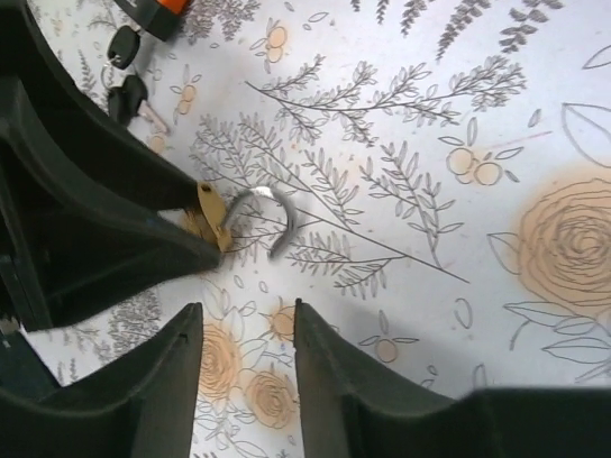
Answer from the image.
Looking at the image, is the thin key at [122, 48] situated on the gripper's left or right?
Left.
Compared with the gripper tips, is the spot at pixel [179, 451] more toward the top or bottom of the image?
Bottom.
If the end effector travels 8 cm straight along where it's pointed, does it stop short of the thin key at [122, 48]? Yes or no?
Yes.
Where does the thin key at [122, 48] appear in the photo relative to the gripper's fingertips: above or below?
Above.
